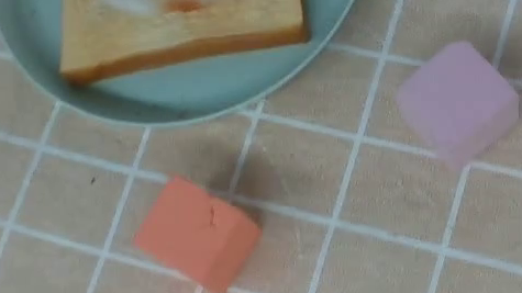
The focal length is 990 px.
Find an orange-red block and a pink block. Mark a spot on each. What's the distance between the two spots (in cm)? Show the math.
Orange-red block: at (198, 235), depth ≈ 40.1 cm
Pink block: at (457, 100), depth ≈ 39.3 cm
Difference in the image plane ≈ 11.6 cm
Depth difference = 40.1 − 39.3 = 0.8 cm
Straight-line distance = √(difference in the image plane² + depth difference²) = √(11.6² + 0.8²) = 11.6 cm
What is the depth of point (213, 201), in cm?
40.3
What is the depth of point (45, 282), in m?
0.447
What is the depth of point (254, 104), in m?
0.449
